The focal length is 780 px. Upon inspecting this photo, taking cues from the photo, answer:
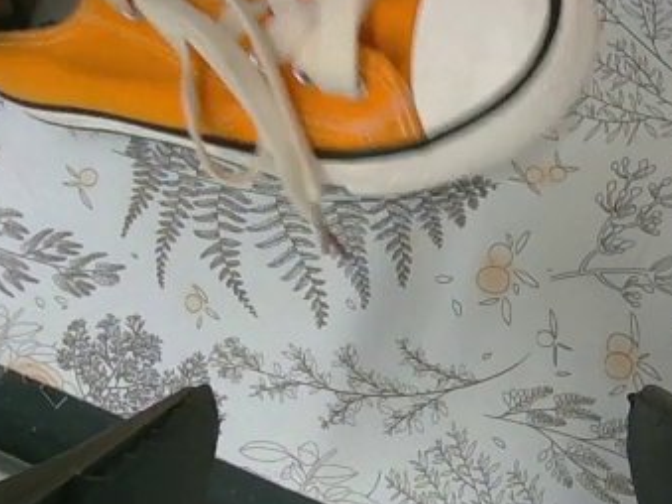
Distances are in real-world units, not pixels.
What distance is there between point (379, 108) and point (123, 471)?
0.157 metres

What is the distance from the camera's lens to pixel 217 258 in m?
0.331

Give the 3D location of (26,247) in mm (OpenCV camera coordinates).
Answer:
(-134, -2, 355)

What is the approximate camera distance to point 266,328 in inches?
12.67

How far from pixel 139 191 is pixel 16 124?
6.7 centimetres

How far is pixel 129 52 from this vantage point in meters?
0.272

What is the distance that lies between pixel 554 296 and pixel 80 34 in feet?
0.630

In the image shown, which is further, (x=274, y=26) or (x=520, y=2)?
(x=274, y=26)

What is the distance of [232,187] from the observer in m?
0.331

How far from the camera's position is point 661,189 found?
0.933 ft

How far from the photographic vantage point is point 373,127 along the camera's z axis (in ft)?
0.796

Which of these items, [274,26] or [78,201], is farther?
[78,201]

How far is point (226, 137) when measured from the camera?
267mm

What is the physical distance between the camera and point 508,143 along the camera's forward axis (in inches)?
9.50

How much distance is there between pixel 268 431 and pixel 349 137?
0.134 m

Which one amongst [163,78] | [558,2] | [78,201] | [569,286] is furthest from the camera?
[78,201]

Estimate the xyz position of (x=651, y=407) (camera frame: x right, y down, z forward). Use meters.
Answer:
(0.054, 0.026, 0.126)

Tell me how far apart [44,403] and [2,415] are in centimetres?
2.4

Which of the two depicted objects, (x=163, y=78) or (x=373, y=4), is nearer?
(x=373, y=4)

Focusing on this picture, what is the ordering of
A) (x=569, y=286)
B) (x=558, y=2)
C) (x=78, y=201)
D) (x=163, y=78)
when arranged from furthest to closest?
(x=78, y=201), (x=569, y=286), (x=163, y=78), (x=558, y=2)

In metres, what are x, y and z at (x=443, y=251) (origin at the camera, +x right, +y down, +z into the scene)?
(0.043, 0.000, 0.305)

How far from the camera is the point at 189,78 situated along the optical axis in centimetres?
25.9
